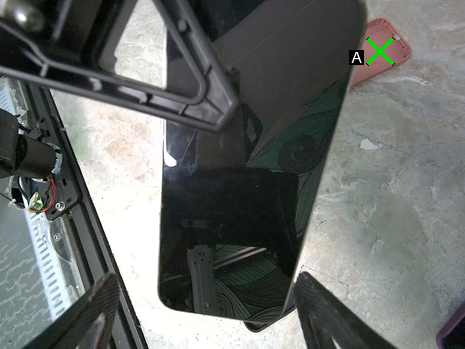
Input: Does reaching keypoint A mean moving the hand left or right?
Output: right
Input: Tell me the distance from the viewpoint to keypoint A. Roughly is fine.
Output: 284 millimeters
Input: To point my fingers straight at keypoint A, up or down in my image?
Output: up
